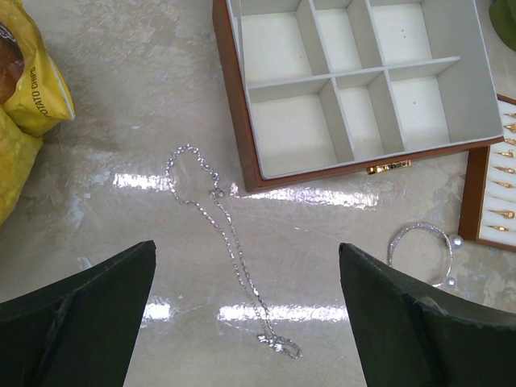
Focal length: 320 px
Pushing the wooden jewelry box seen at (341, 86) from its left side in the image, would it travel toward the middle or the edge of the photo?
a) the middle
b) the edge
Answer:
b
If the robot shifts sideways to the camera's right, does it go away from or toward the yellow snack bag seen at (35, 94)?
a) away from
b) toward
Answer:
a
